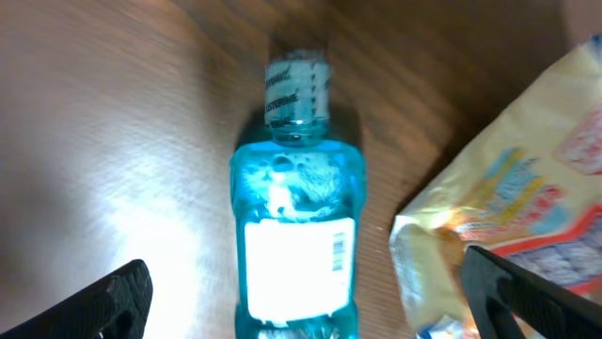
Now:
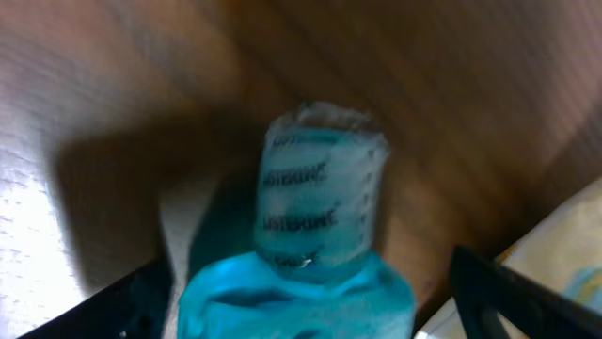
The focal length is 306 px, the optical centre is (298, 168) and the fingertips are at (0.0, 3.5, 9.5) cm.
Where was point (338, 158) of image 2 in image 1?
[294, 67]
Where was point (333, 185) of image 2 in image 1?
[293, 81]
